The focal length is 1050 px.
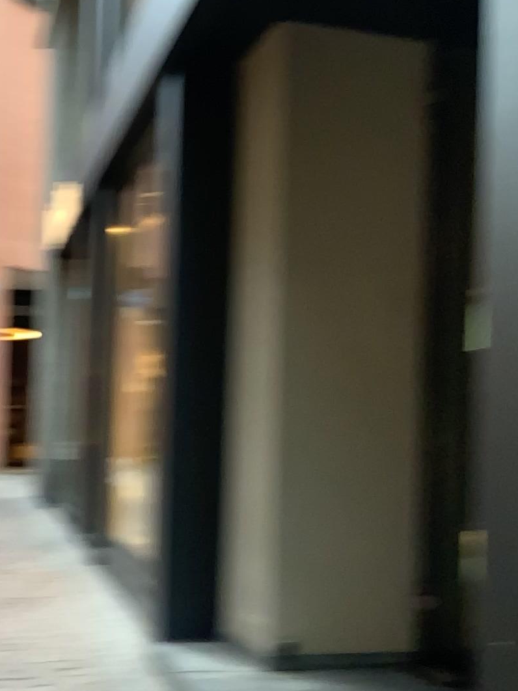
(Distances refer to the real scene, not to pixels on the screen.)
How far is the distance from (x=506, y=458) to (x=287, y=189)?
2732mm

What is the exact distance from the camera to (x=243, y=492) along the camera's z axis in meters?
4.22

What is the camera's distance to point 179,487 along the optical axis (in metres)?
4.61

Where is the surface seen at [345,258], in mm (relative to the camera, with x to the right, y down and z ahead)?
(353, -356, 4360)

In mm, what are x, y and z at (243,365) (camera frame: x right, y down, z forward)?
(-66, 83, 4293)

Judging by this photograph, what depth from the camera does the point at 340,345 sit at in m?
4.32

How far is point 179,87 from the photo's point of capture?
468 centimetres

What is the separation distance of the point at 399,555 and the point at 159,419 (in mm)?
1213

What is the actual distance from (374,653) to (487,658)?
2.60 metres

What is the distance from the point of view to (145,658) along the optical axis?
4.48 m

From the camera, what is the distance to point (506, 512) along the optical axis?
170cm

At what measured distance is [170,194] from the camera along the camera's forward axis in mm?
4736

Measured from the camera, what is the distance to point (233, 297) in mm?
4692

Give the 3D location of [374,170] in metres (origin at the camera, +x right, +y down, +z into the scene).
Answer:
(0.48, -0.72, 4.44)

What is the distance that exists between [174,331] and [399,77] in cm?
144

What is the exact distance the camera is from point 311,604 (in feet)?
13.8
